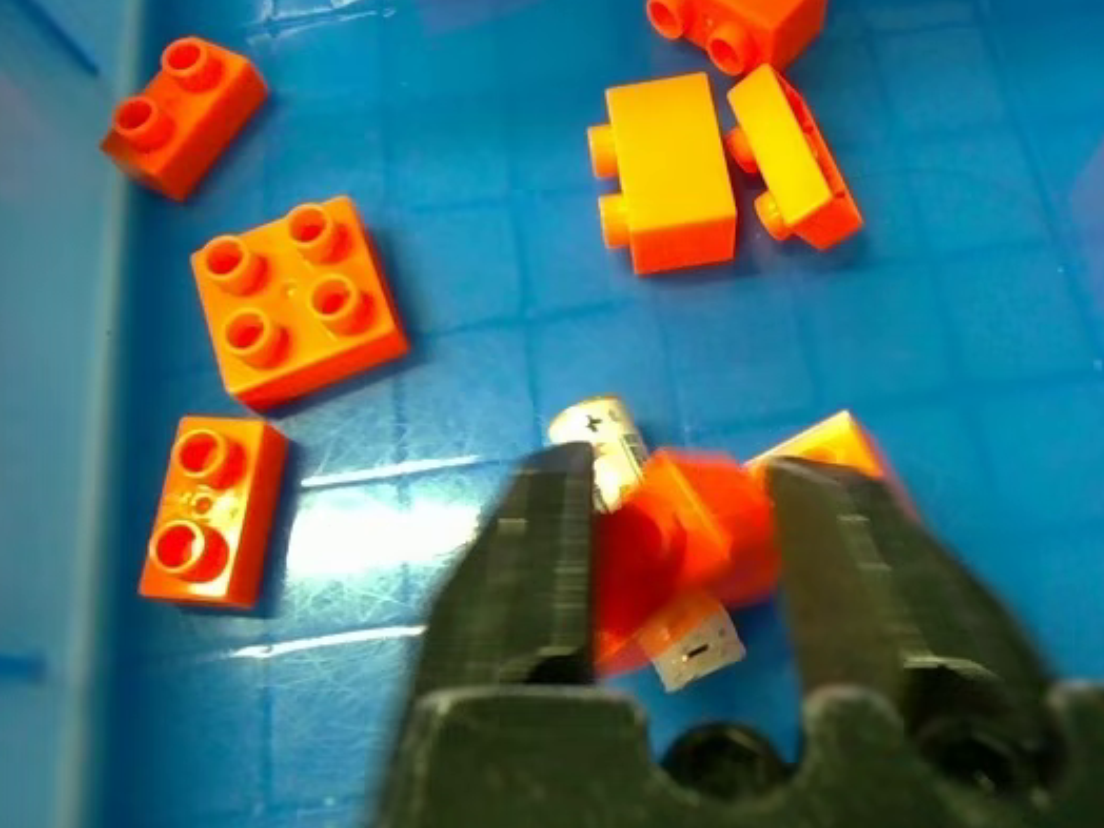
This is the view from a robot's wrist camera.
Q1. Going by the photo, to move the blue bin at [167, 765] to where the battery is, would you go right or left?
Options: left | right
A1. right

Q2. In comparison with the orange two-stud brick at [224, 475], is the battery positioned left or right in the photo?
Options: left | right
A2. right

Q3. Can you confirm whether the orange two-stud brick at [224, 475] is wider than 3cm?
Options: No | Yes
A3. No

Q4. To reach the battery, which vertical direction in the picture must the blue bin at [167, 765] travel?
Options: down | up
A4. up

